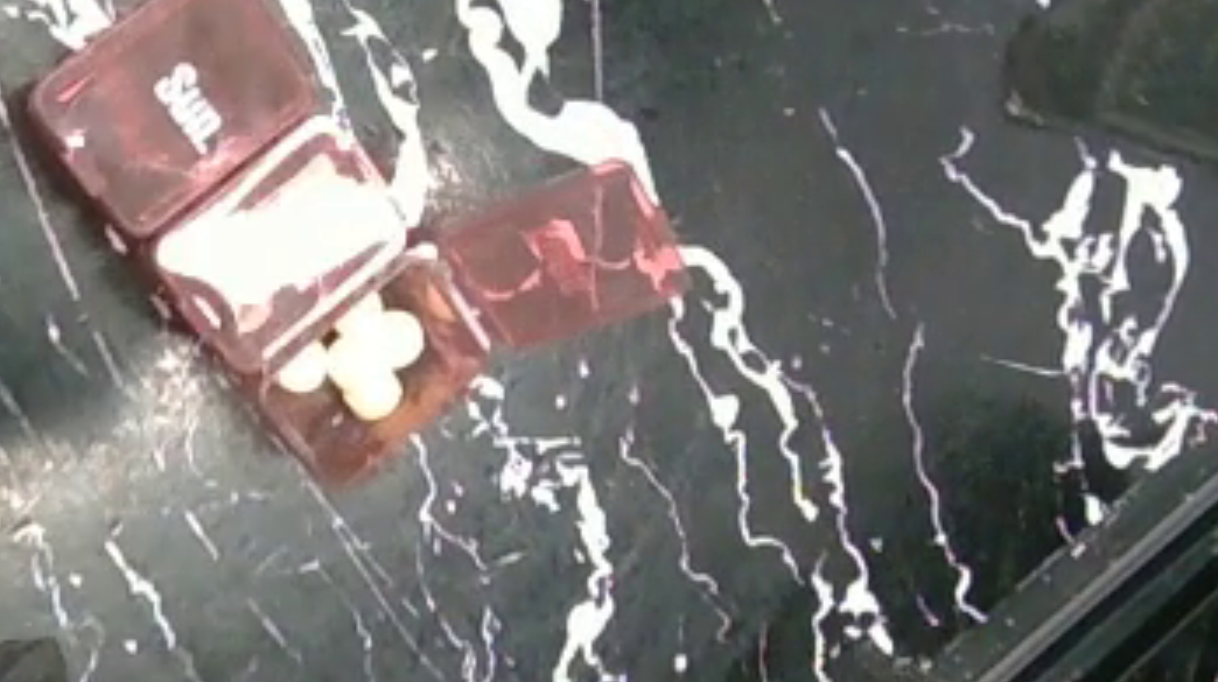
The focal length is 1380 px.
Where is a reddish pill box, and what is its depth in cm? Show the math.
Location: (176, 99)
Edges: (74, 178), (278, 19)
Span in pixels = sqrt((278 - 74)^2 + (178 - 19)^2) = 259 px
True span: about 4.1 cm
Depth = focal length * true span / span in pixels = 1380 * 4.1 / 259 = 21.8 cm
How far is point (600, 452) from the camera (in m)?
0.294
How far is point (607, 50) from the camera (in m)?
0.269
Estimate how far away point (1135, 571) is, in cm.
39.2
